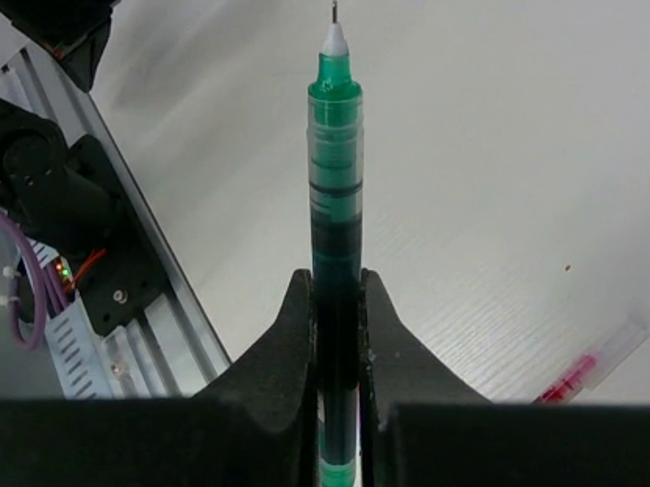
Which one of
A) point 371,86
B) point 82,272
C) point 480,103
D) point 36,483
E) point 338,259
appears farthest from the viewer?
point 82,272

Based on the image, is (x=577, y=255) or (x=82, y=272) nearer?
(x=577, y=255)

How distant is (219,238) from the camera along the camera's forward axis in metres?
0.471

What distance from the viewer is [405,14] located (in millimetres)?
466

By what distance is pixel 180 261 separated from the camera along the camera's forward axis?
1.574 ft

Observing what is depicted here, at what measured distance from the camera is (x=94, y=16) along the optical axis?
0.485m

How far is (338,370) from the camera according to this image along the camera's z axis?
0.405ft

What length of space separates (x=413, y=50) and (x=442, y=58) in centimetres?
2.7

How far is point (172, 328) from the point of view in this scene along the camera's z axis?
1.510 ft

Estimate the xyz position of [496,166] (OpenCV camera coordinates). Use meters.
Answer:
(0.111, -0.050, 0.389)

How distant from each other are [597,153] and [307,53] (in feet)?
0.817

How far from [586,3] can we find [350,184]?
1.224 ft

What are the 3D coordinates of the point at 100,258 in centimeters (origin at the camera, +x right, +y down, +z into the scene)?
(-18.1, 1.1, 50.2)

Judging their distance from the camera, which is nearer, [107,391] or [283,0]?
[107,391]

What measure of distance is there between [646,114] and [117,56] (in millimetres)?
489

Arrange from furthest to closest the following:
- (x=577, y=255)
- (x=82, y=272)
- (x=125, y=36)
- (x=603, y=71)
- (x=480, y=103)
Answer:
(x=125, y=36) → (x=82, y=272) → (x=480, y=103) → (x=603, y=71) → (x=577, y=255)

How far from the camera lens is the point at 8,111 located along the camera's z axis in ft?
1.352

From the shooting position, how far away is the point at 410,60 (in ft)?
1.472

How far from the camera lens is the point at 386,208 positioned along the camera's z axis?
41.5 centimetres

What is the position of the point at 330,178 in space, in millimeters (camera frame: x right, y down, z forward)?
(1, -11, 106)

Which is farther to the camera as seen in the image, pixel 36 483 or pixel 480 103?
pixel 480 103

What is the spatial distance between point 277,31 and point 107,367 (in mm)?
308
